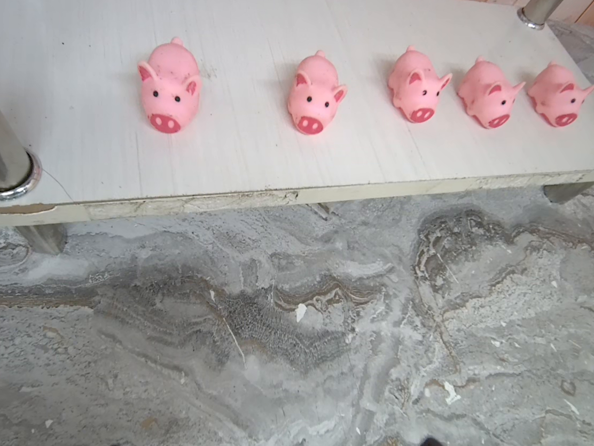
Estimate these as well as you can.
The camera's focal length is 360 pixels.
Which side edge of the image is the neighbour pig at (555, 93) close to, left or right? right
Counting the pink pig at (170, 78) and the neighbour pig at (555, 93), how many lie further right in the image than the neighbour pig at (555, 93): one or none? none
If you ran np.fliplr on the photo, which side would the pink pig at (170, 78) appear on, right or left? right
